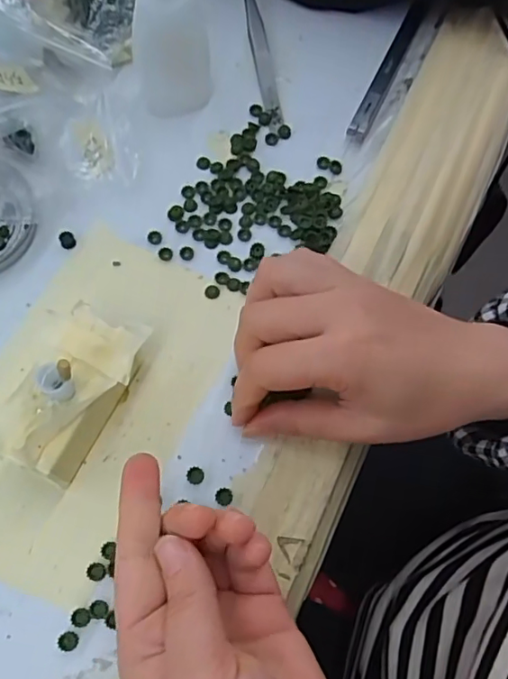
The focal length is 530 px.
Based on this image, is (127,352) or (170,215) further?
(170,215)

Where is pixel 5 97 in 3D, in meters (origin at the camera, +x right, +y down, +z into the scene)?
(-0.138, -0.128, 0.323)

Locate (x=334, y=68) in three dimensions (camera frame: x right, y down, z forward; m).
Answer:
(0.051, -0.168, 0.387)

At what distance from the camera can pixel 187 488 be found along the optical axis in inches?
10.38

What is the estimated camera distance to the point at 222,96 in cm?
36.9

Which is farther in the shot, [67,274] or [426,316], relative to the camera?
[67,274]

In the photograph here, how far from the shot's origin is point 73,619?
0.757 feet

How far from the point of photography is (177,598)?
0.178 metres

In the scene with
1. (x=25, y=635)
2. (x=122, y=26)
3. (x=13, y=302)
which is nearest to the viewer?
(x=25, y=635)

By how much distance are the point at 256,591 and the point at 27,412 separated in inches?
5.24

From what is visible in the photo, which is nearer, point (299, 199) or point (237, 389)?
point (237, 389)

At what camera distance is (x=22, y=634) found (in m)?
0.230

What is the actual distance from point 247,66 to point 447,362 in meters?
0.244

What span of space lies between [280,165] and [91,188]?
11.4 centimetres

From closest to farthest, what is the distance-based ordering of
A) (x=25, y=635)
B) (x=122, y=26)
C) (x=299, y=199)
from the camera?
(x=25, y=635)
(x=299, y=199)
(x=122, y=26)

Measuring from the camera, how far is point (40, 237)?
322mm

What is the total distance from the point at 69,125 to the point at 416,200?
216 mm

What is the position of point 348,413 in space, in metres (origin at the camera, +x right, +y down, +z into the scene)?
(0.045, 0.037, 0.254)

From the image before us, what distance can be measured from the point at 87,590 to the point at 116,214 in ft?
0.691

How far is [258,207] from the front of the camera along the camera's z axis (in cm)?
33.9

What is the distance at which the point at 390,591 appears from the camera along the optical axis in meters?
0.344

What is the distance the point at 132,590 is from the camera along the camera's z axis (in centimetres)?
18.7

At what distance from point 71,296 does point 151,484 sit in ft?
0.471
